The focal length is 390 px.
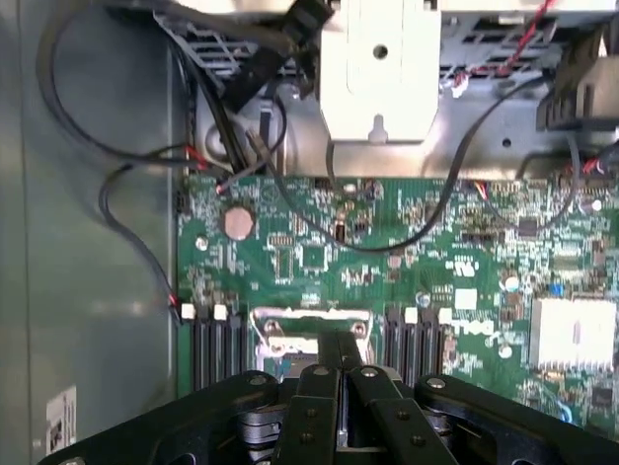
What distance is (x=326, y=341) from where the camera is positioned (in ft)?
0.465

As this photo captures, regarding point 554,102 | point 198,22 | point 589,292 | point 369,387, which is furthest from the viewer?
point 589,292

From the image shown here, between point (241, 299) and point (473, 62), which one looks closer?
point (473, 62)

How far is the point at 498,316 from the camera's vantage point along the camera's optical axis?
0.245m

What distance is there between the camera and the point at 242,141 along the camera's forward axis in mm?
265

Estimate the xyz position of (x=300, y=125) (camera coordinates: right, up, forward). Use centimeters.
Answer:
(-0.6, 7.1, 26.0)

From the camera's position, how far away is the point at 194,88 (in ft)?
0.847

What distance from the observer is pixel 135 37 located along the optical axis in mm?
203

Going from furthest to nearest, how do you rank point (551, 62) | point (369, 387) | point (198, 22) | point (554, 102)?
1. point (551, 62)
2. point (554, 102)
3. point (198, 22)
4. point (369, 387)

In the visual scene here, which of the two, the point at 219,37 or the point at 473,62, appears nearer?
the point at 219,37

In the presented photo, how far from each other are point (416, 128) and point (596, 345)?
0.618ft

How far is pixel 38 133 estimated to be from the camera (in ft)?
0.441

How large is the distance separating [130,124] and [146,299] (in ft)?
0.313

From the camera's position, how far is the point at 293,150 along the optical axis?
0.261 metres

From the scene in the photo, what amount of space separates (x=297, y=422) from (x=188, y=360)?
0.643ft

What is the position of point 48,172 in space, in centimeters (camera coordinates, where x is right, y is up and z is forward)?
(-9.5, 2.2, 13.9)

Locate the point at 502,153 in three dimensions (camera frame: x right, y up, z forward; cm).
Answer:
(12.5, 5.1, 25.3)

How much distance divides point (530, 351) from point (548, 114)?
0.477 ft

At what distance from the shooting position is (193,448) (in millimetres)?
85

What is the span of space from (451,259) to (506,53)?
11.9 cm

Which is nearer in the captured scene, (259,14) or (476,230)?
(259,14)

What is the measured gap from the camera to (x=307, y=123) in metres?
0.259

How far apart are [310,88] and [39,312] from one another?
0.488 feet
